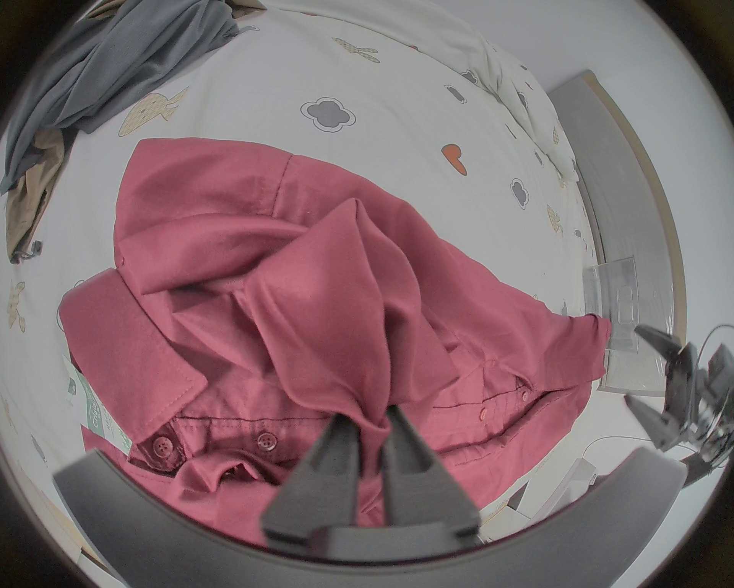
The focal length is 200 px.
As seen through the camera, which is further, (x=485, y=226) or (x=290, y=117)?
(x=485, y=226)

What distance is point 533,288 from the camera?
0.719 ft

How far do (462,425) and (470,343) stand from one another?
0.078 metres

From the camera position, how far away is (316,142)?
0.415ft

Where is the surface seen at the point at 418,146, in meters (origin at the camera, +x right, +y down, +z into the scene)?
(0.051, -0.146, 0.164)

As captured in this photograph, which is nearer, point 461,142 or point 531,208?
point 461,142

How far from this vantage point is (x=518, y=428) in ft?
0.535

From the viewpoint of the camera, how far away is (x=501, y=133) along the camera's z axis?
0.819ft

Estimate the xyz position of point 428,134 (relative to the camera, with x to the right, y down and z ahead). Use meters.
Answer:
(0.066, -0.172, 0.173)

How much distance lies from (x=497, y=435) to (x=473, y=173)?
29.5 cm

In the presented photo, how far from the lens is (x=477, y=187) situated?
0.191 metres

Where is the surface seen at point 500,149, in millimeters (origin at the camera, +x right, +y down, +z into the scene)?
(213, -232, 234)

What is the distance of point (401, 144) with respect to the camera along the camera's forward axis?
0.156 meters

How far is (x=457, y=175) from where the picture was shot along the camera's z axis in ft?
0.588

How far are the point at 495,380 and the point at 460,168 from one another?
8.92 inches

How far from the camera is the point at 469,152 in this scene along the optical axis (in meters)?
0.196

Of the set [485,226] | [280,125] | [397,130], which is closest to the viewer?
[280,125]

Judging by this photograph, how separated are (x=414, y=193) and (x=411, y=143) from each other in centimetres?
6.0

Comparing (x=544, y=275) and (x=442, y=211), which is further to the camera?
(x=544, y=275)

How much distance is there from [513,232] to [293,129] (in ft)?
0.867

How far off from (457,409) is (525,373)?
0.328ft

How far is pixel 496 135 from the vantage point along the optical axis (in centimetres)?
23.8

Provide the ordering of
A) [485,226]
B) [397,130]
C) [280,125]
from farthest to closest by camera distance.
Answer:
[485,226], [397,130], [280,125]
